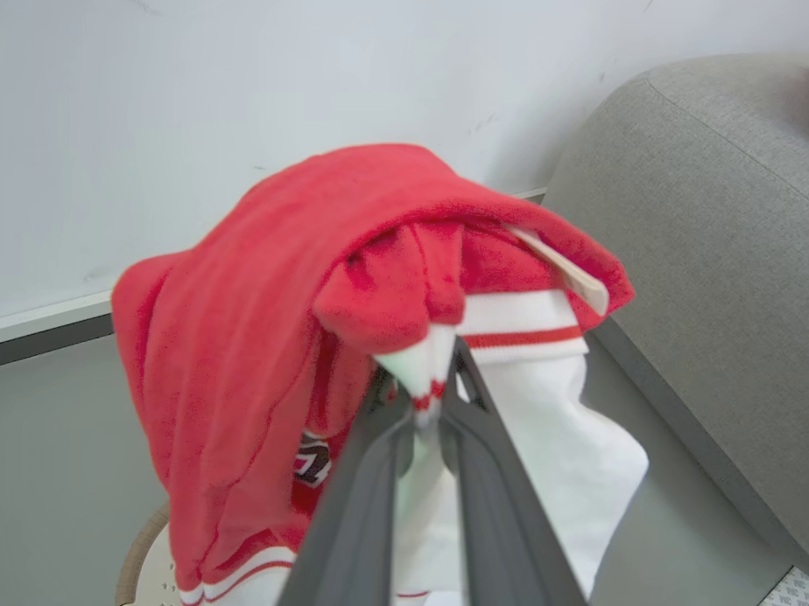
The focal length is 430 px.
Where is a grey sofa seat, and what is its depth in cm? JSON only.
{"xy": [773, 288], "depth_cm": 35.9}
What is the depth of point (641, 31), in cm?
56.1
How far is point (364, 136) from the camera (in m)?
0.499
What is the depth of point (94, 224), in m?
0.430
